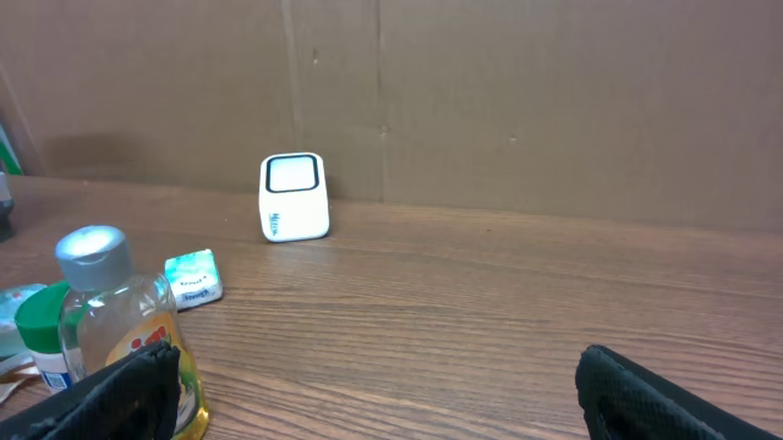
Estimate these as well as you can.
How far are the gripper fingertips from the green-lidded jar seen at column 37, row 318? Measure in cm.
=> 29.9
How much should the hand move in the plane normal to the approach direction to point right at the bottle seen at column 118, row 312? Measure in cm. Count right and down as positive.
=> -14.9, 6.5
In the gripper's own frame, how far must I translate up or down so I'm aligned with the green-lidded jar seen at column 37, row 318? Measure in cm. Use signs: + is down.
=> 10.3
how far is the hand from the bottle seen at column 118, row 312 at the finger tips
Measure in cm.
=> 19.2
